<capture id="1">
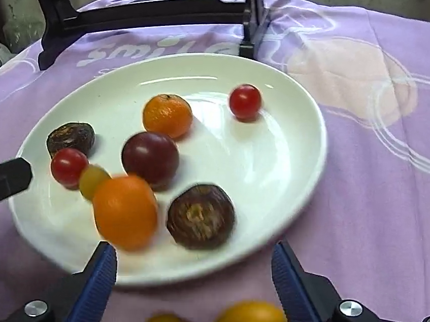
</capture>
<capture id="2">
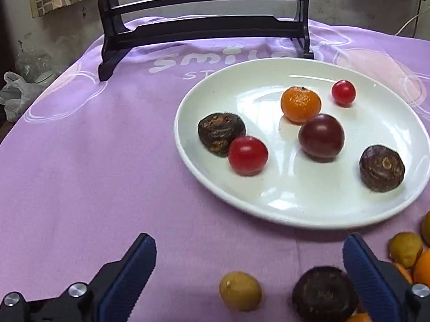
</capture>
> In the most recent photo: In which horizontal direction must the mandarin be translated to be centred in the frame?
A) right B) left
B)
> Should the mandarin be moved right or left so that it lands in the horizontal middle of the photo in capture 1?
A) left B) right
B)
